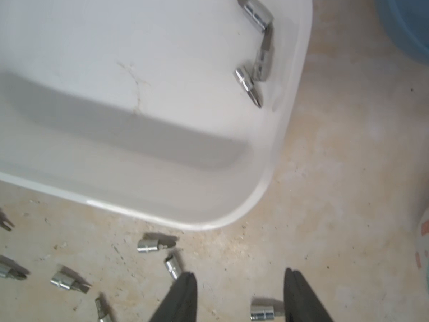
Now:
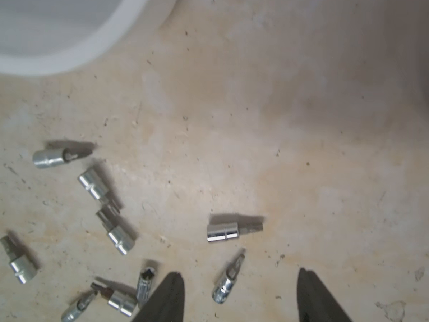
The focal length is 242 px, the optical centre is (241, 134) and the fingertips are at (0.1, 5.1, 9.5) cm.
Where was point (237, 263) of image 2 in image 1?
out of view
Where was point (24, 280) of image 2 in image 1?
out of view
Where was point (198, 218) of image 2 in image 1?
[243, 299]
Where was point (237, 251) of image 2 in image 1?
out of view
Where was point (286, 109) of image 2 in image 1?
[314, 228]
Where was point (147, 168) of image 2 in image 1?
[211, 258]
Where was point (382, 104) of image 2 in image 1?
[382, 231]
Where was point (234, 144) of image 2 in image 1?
[276, 248]
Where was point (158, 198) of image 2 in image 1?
[215, 280]
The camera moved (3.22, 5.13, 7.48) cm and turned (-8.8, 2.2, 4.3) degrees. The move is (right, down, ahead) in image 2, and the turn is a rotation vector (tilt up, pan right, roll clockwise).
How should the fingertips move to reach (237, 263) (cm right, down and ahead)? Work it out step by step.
In image 1: out of view, so can't triangulate
Depth ≈ 17.3 cm
Right of the camera ≈ -0.3 cm
Down from the camera ≈ 8.6 cm
Offset = (right, down, depth) - fingertips = (-0.3, 8.6, 17.3) - (0.1, 5.1, 9.5) = (-0.4, 3.5, 7.8) cm
Would the fingertips close on that exact spot? no
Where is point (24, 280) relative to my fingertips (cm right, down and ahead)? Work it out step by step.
In image 1: out of view, so can't triangulate
Depth ≈ 17.4 cm
Right of the camera ≈ -15.7 cm
Down from the camera ≈ 9.8 cm
Offset = (right, down, depth) - fingertips = (-15.7, 9.8, 17.4) - (0.1, 5.1, 9.5) = (-15.8, 4.7, 7.9) cm
Would the fingertips close on that exact spot? no
